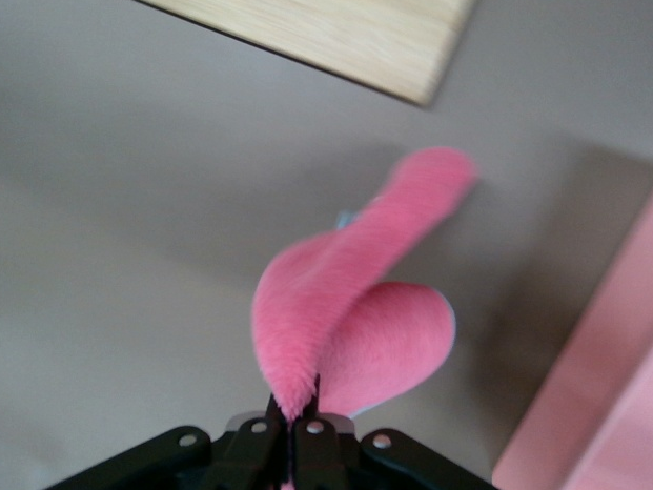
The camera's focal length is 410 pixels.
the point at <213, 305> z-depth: 15 inches
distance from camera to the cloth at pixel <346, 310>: 7 inches
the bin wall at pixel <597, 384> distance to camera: 10 inches
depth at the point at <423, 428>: 14 inches
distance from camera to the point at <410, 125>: 12 inches
